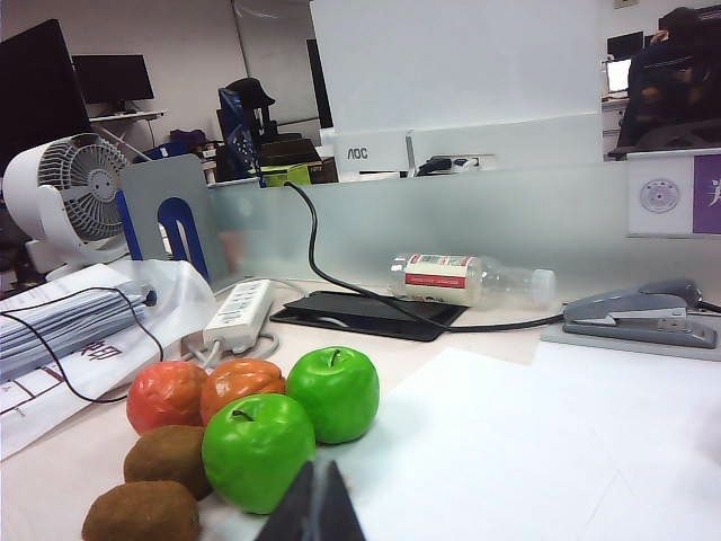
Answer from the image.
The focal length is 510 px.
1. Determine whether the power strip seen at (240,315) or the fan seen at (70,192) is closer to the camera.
The nearer one is the power strip.
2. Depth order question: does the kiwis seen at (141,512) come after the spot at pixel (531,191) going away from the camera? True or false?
False
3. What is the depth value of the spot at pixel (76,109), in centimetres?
The depth is 134.3cm.
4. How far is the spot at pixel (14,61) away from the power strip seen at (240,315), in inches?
Best guess: 48.4in.
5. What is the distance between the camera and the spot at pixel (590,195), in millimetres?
About 569mm from the camera.
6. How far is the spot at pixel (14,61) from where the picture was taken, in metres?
1.369m or so.
